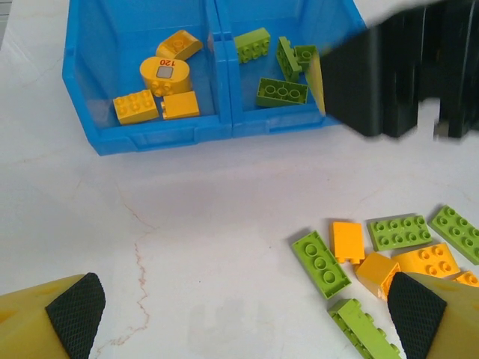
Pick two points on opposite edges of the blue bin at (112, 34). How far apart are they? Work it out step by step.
Actual span ≈ 15.1 cm
Opposite edges: (64, 79), (226, 65)
Span in pixels = sqrt((226 - 64)^2 + (79 - 65)^2) = 163 px
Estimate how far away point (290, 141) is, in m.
0.38
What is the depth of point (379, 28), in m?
0.13
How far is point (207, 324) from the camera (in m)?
0.29
